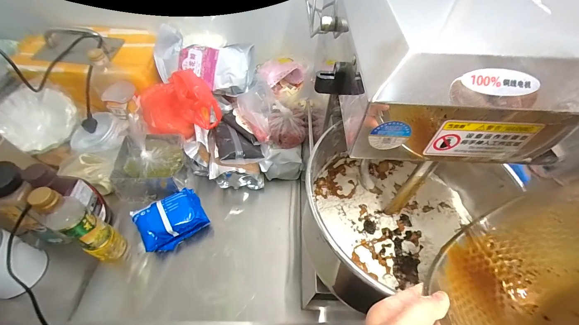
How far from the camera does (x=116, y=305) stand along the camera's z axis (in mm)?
638

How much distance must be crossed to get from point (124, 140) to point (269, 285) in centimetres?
47.4

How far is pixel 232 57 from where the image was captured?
0.70 m

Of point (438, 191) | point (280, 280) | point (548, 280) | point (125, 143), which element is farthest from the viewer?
point (125, 143)

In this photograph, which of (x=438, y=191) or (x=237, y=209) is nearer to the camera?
(x=438, y=191)

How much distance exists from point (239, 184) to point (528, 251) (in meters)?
0.55

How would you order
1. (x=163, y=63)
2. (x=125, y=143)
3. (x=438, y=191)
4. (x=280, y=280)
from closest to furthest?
(x=438, y=191) → (x=280, y=280) → (x=125, y=143) → (x=163, y=63)

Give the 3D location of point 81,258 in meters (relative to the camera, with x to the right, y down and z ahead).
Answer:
(-0.510, 0.235, 0.659)

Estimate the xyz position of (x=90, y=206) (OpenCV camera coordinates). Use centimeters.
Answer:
(-40.3, 9.0, 54.2)

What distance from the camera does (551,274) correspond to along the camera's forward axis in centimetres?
27.6

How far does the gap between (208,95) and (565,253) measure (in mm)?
652

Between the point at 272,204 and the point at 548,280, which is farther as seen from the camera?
the point at 272,204

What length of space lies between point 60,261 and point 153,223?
0.24 m

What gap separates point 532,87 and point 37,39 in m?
1.04

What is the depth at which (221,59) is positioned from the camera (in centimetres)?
69.4

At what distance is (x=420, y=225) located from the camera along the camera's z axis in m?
0.42

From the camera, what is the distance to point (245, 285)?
0.56 metres

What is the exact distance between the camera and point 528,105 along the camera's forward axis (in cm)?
22.9

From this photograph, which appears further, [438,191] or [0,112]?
[0,112]

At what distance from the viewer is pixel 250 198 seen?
722mm

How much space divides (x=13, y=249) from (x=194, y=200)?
310 mm

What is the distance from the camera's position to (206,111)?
0.71m

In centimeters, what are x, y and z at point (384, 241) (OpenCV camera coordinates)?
(14.6, 12.2, 41.4)
